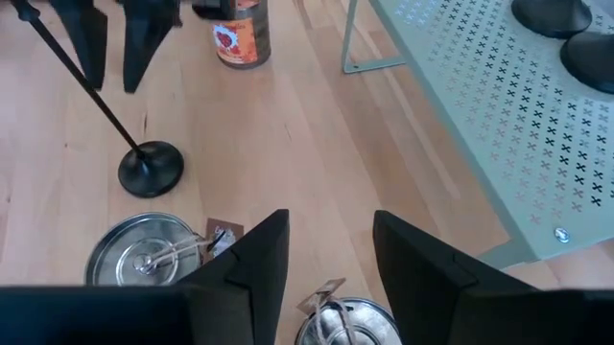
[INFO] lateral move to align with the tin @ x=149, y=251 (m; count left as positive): 0.12
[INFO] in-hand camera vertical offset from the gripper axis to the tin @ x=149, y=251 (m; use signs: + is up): -0.08
